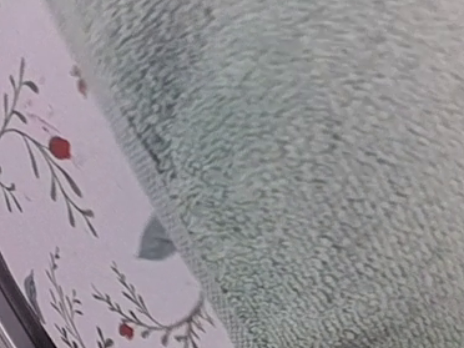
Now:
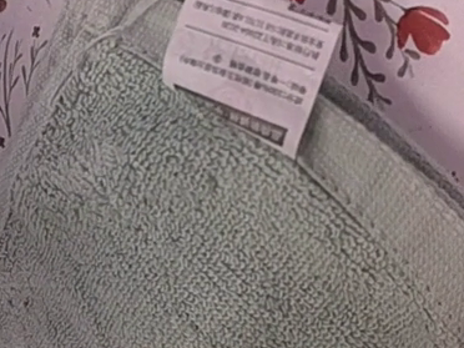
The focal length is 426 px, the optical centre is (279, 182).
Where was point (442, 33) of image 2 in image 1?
moved
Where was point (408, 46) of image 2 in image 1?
moved
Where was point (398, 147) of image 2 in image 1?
moved
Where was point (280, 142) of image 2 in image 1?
moved
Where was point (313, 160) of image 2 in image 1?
moved
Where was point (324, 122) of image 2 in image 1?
moved
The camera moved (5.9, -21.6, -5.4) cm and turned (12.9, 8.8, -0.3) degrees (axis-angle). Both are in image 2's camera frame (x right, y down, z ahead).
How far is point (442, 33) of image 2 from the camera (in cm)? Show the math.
In image 1: it moved, so can't triangulate
Depth by eye: about 8.5 cm
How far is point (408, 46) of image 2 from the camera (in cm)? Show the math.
In image 1: it moved, so can't triangulate
Depth by eye: about 8.8 cm
